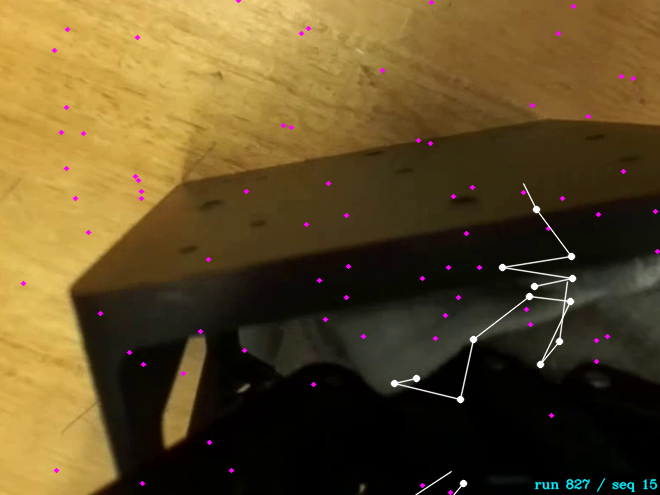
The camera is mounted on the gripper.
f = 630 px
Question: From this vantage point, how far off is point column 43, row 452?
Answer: 24.1 cm

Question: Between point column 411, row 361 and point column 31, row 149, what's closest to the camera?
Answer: point column 411, row 361

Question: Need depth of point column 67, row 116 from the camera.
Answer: 21.4 cm

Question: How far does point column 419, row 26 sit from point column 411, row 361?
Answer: 13.7 cm

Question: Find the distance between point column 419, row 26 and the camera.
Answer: 21.8 cm

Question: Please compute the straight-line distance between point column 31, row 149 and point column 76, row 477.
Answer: 12.9 cm

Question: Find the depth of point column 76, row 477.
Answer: 24.5 cm

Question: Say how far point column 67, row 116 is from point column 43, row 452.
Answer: 13.0 cm

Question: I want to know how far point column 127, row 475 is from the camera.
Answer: 9.2 cm

